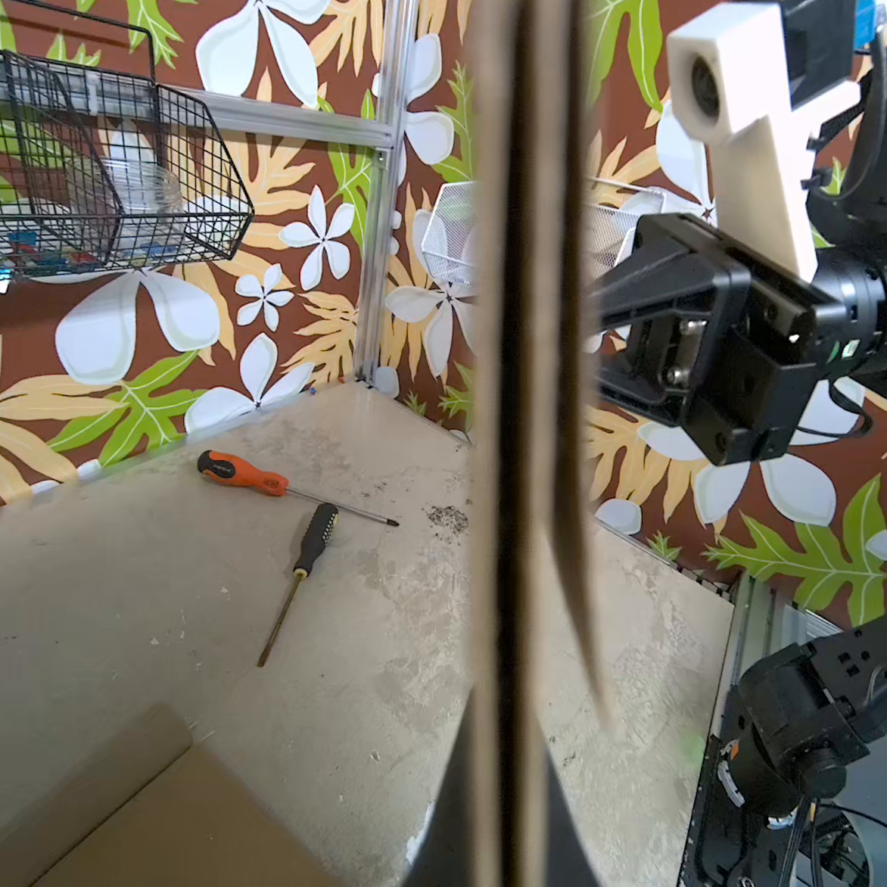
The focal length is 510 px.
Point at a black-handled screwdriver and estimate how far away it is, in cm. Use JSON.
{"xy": [324, 519], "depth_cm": 59.8}
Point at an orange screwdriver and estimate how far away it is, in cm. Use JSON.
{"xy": [223, 468], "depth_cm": 62.8}
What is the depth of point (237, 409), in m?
0.788
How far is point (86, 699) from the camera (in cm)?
41.2
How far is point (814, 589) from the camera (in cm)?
69.4
